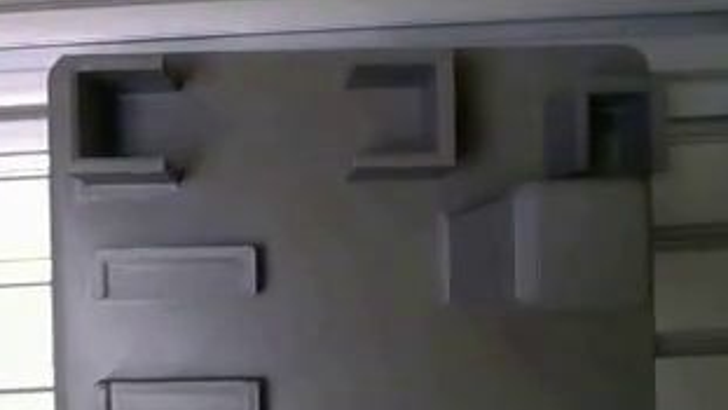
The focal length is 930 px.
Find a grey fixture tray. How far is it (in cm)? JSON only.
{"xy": [352, 301], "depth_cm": 33.2}
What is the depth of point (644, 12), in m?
0.34
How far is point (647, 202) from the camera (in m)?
0.20
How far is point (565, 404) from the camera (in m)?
0.34
